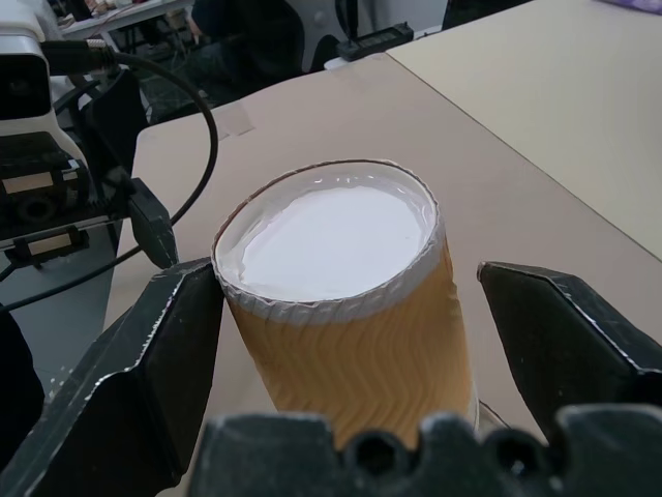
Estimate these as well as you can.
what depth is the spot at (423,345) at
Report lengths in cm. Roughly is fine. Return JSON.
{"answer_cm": 8}

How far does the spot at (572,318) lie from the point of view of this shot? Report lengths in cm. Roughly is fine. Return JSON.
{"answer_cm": 7}

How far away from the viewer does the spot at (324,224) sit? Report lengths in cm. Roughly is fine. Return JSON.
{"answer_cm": 10}

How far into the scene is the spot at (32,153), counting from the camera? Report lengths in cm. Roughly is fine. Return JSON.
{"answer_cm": 19}

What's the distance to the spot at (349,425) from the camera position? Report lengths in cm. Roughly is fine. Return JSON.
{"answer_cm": 9}

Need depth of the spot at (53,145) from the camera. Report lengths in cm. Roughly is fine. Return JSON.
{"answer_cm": 20}

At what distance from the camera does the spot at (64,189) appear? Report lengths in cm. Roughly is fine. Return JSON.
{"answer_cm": 20}

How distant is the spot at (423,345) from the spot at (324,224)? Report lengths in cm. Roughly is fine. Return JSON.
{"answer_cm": 4}

